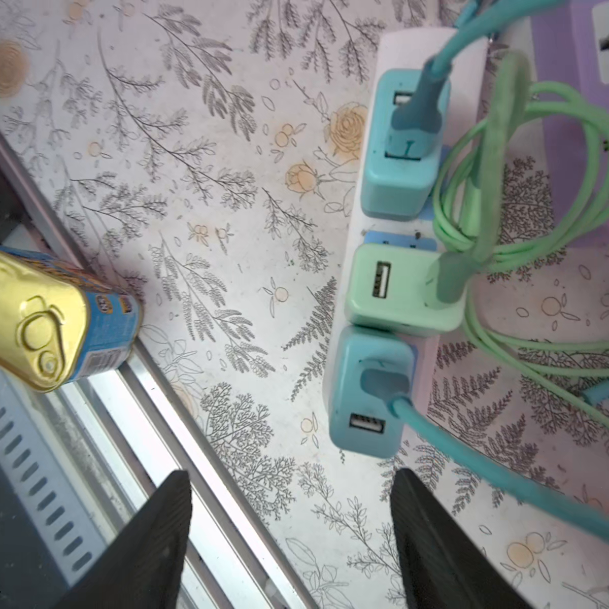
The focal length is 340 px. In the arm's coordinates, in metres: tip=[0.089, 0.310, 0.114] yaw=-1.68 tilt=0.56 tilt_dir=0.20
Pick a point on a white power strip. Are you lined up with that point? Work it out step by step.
White power strip: pixel (406, 47)
Where the gripper would land: (321, 400)
Gap right in the picture ≈ 0.046 m
Gap up in the picture ≈ 0.168 m
Picture right, in the arm's axes = (cos(yaw), sin(yaw)) = (cos(-1.68), sin(-1.68)) = (-0.109, -0.994)
Picture up, in the arm's axes = (-sin(yaw), cos(yaw)) = (0.994, -0.109)
Move = gap right × picture right + gap up × picture up = 0.046 × (-0.109, -0.994) + 0.168 × (0.994, -0.109) = (0.162, -0.064) m
Target = tip + move = (0.089, 0.310) + (0.162, -0.064) = (0.251, 0.246) m
Distance to move = √(0.162² + (-0.064)²) = 0.174 m
Lined up (within 0.02 m)? 0.174 ≥ 0.02, so no
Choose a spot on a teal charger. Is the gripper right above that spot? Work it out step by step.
Teal charger: pixel (400, 178)
Where the gripper would land: (321, 400)
Gap right in the picture ≈ 0.037 m
Gap up in the picture ≈ 0.095 m
Picture right, in the arm's axes = (cos(yaw), sin(yaw)) = (cos(-1.68), sin(-1.68)) = (-0.109, -0.994)
Picture up, in the arm's axes = (-sin(yaw), cos(yaw)) = (0.994, -0.109)
Move = gap right × picture right + gap up × picture up = 0.037 × (-0.109, -0.994) + 0.095 × (0.994, -0.109) = (0.090, -0.047) m
Target = tip + move = (0.089, 0.310) + (0.090, -0.047) = (0.179, 0.263) m
Distance to move = √(0.090² + (-0.047)²) = 0.102 m
Lined up (within 0.02 m)? 0.102 ≥ 0.02, so no
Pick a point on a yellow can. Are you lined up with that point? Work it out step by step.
Yellow can: pixel (21, 307)
Where the gripper would land: (321, 400)
Gap right in the picture ≈ -0.155 m
Gap up in the picture ≈ 0.050 m
Picture right, in the arm's axes = (cos(yaw), sin(yaw)) = (cos(-1.68), sin(-1.68)) = (-0.109, -0.994)
Picture up, in the arm's axes = (-sin(yaw), cos(yaw)) = (0.994, -0.109)
Move = gap right × picture right + gap up × picture up = -0.155 × (-0.109, -0.994) + 0.050 × (0.994, -0.109) = (0.067, 0.149) m
Target = tip + move = (0.089, 0.310) + (0.067, 0.149) = (0.156, 0.459) m
Distance to move = √(0.067² + 0.149²) = 0.163 m
Lined up (within 0.02 m)? 0.163 ≥ 0.02, so no
